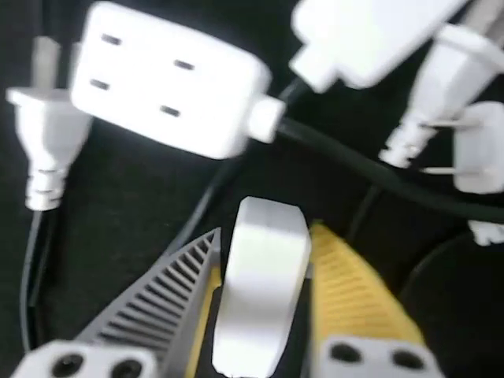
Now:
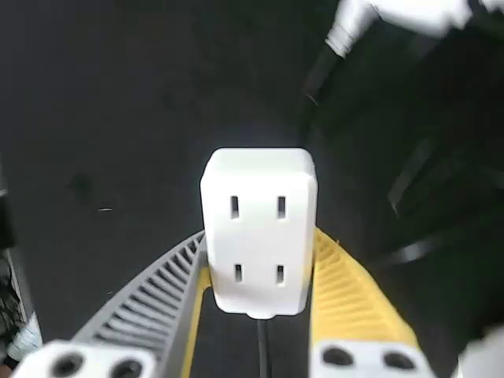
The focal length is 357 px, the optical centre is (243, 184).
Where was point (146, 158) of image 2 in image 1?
out of view
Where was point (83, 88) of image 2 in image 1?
out of view
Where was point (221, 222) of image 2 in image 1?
moved
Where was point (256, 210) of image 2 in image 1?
moved
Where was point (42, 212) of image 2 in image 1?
out of view
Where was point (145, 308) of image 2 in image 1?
on the gripper
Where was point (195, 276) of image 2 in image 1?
on the gripper
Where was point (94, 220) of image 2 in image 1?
out of view
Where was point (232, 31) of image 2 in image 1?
out of view
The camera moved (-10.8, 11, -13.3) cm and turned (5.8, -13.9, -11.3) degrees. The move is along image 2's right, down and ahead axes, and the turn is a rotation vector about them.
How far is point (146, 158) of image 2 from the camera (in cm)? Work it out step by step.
Match in image 1: out of view, so can't triangulate
Depth by eye ≈ 34.6 cm
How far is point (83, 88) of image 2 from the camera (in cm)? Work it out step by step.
Match in image 1: out of view, so can't triangulate
Depth by eye ≈ 36.9 cm
